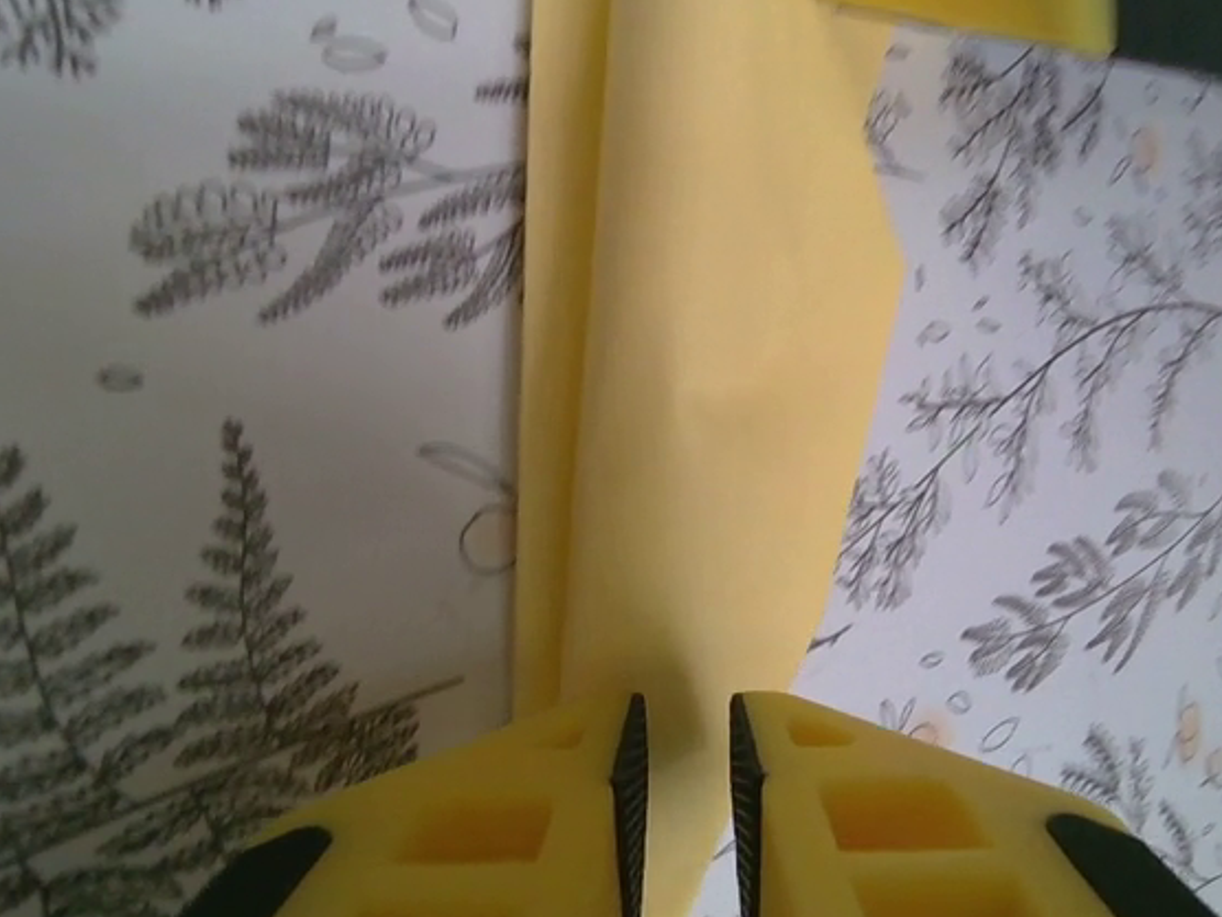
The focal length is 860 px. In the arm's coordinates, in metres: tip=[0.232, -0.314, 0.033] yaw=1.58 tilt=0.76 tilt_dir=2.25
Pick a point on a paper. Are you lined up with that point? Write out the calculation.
Paper: pixel (700, 370)
Spot straight below the gripper: (619, 694)
Error right in the image ≈ 0.010 m
Error up in the image ≈ 0.040 m
Image right, in the arm's axes = (cos(yaw), sin(yaw)) = (cos(1.58), sin(1.58)) = (-0.009, 1.000)
Image up, in the arm's axes = (-sin(yaw), cos(yaw)) = (-1.000, -0.009)
Move = error right · image right + error up · image up = 0.010 · (-0.009, 1.000) + 0.040 · (-1.000, -0.009) = (-0.040, 0.010) m
New position = tip + move = (0.232, -0.314) + (-0.040, 0.010) = (0.192, -0.304) m
Length of the move = √((-0.040)² + 0.010²) = 0.041 m
Lined up (within 0.02 m)? 0.041 ≥ 0.02, so no
